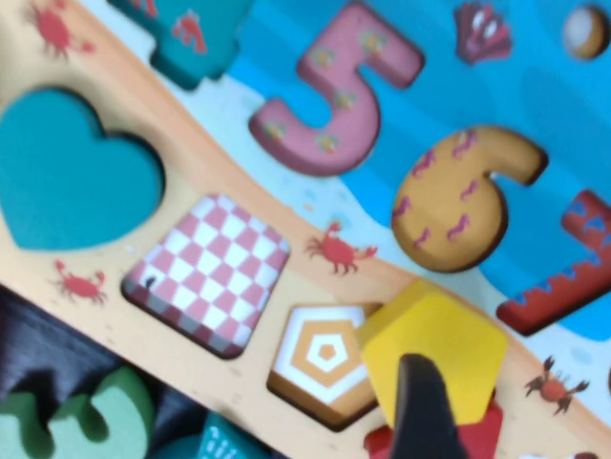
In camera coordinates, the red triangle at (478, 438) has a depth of 13 centimetres.
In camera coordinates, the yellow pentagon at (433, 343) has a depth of 12 centimetres.
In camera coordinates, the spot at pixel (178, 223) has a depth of 12 centimetres.
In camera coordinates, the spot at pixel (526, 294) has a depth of 13 centimetres.
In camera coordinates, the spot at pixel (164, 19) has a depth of 11 centimetres.
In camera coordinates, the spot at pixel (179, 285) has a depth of 13 centimetres.
